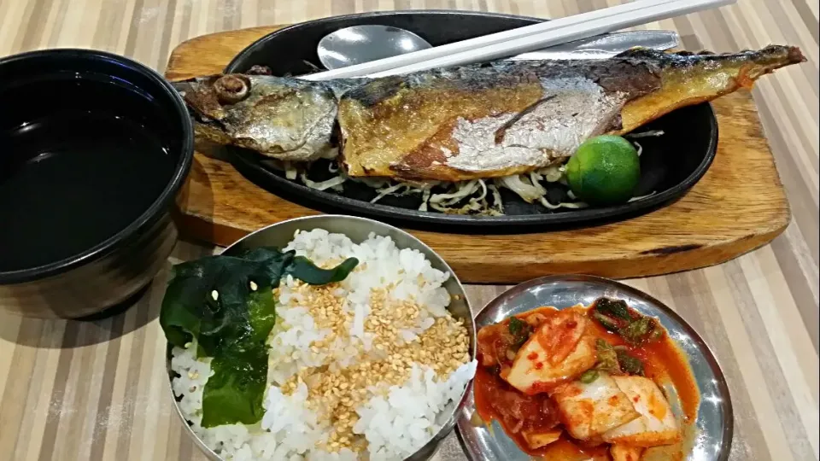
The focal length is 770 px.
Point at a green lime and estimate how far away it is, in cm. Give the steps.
Location: (604, 171)
Endpoints: (570, 186), (637, 154)
Size in pixels = sqrt((637 - 570)^2 + (186 - 154)^2) = 74 px
Actual size ≈ 3.3 cm
Depth = focal length * actual size / size in pixels = 770 * 3.3 / 74 = 34.3 cm
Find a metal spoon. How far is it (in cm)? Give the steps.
Location: (407, 41)
Endpoints: (319, 46), (678, 41)
Size in pixels = sqrt((678 - 319)^2 + (46 - 41)^2) = 359 px
Actual size ≈ 18.9 cm
Depth = focal length * actual size / size in pixels = 770 * 18.9 / 359 = 40.5 cm
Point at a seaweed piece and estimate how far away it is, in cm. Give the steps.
Location: (233, 323)
Endpoints: (202, 425), (260, 248)
Size in pixels = sqrt((260 - 202)^2 + (425 - 248)^2) = 186 px
Actual size ≈ 6.9 cm
Depth = focal length * actual size / size in pixels = 770 * 6.9 / 186 = 28.6 cm
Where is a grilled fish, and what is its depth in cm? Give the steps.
Location: (465, 109)
Endpoints: (200, 131), (802, 58)
Size in pixels = sqrt((802 - 200)^2 + (131 - 58)^2) = 606 px
Actual size ≈ 28.6 cm
Depth = focal length * actual size / size in pixels = 770 * 28.6 / 606 = 36.3 cm
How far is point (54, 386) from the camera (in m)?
0.319
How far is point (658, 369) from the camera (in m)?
0.321
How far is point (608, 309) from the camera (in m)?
0.330
